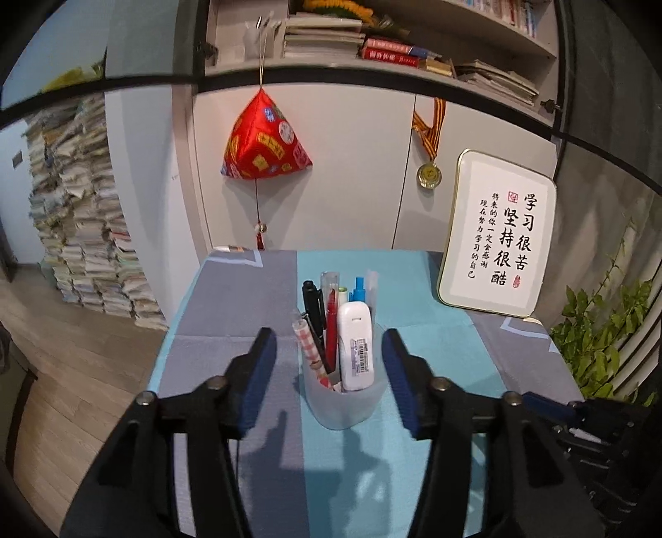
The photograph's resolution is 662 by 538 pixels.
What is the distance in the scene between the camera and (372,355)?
0.599 ft

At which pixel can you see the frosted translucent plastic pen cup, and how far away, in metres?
(346, 397), 0.162 metres

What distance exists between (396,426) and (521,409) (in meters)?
0.196

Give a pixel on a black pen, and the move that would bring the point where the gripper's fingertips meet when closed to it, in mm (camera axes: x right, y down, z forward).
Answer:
(313,304), offset (-13, -11, 46)

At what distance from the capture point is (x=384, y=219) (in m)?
0.653

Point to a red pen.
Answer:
[331,327]

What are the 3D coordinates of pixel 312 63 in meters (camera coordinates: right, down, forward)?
(-0.044, -0.457, 0.424)

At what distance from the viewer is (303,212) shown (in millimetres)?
634

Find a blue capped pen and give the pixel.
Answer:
(358, 290)

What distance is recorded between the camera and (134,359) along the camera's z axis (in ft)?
2.443

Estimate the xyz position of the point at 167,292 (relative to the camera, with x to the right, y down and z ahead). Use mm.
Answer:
(-540, 72, 702)

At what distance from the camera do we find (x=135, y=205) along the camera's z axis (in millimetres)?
513

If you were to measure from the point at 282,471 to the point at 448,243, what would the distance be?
35.4cm

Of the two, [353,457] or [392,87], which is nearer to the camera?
[353,457]

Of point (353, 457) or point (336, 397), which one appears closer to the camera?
point (336, 397)

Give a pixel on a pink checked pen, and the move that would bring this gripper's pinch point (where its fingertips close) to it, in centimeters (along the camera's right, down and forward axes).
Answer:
(308,352), offset (-1.6, 2.2, 3.8)

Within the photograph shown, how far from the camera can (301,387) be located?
0.251 metres

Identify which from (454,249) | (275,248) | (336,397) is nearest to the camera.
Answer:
(336,397)

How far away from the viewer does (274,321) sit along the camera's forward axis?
1.058 ft

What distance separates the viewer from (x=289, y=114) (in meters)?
0.481

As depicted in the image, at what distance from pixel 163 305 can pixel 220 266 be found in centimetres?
53.0

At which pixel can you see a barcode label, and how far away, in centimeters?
(355, 346), 17.9 centimeters

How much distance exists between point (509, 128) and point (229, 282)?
770mm
